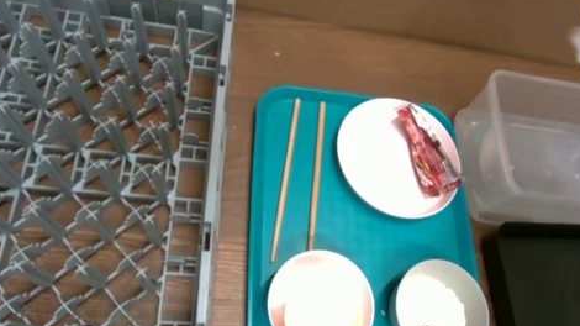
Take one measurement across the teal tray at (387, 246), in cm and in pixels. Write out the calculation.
Real size ≈ 30.4 cm
Endpoints: (249, 246), (474, 246)
Size in pixels = 474 - 249 = 225 px
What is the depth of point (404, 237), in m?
0.539
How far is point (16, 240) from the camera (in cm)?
42.4
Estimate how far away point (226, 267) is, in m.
0.479
